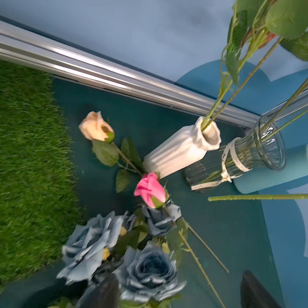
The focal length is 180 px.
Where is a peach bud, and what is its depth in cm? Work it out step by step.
Position in the image: (95, 126)
Edges: (86, 138), (106, 123)
Apparent size = √((106 - 86)² + (138 - 123)²) = 25 px
Real size ≈ 4.3 cm
Depth = focal length · real size / apparent size = 180 · 4.3 / 25 = 31.0 cm
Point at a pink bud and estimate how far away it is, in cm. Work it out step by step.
Position in the image: (150, 188)
Edges: (139, 180), (165, 201)
Apparent size = √((165 - 139)² + (201 - 180)²) = 33 px
Real size ≈ 5.3 cm
Depth = focal length · real size / apparent size = 180 · 5.3 / 33 = 28.9 cm
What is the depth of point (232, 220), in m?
0.52
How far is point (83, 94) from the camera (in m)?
0.33
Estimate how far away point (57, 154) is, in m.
0.28
